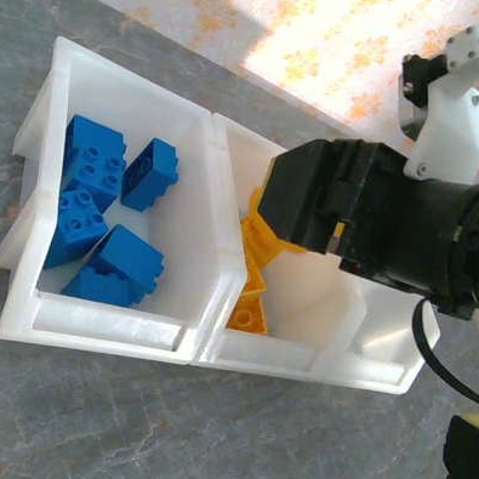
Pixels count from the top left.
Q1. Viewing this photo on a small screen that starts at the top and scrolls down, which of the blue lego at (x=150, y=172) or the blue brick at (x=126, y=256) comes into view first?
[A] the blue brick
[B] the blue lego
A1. B

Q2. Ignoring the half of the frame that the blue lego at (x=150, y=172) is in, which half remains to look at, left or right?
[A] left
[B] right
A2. B

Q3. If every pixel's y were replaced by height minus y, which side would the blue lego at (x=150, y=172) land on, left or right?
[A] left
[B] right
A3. A

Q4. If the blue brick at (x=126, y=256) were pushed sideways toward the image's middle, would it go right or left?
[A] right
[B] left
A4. A

